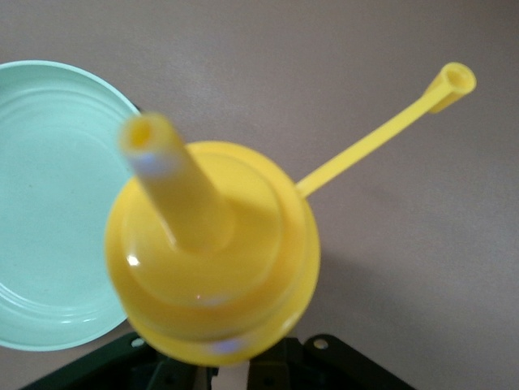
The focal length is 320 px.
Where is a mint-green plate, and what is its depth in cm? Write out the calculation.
Pixel: (63, 171)
Edges: (68, 66), (68, 347)
Span in the image = 347 − 66 = 281 px
Actual span ≈ 19.2 cm
Distance from the camera = focal length × actual span / span in the image = 320 × 19.2 / 281 = 21.9 cm
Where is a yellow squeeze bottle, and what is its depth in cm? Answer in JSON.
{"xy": [212, 245], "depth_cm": 7.3}
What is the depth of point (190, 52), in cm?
23.0
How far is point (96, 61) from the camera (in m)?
0.24
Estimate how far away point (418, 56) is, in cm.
21.8
